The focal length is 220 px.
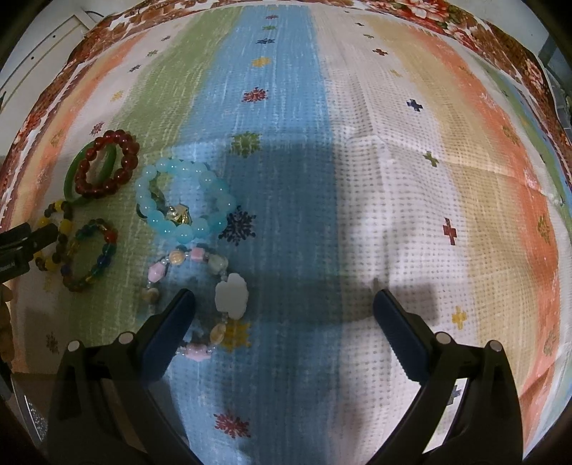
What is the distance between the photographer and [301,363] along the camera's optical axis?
0.321 ft

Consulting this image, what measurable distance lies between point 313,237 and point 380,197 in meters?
0.050

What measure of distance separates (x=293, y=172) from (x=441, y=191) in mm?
108

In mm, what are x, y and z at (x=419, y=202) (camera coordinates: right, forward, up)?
(87, 125, 19)

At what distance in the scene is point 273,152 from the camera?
138mm

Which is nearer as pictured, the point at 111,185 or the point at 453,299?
the point at 453,299

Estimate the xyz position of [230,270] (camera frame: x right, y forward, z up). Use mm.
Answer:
(-31, 116, -21)

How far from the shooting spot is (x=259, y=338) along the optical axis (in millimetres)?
103

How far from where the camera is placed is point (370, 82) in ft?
0.530

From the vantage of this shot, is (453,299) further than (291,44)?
No

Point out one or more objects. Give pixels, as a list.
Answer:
- pastel bracelet [200,293]
- pale blue bead bracelet [186,196]

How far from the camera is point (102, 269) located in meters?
0.116

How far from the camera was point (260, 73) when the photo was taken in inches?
6.63

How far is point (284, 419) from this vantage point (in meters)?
0.086

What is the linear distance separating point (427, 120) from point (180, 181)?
21.0cm

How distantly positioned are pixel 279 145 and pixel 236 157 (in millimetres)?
30

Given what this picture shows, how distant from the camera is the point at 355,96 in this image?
15.4 cm

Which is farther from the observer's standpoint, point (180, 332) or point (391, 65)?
point (391, 65)
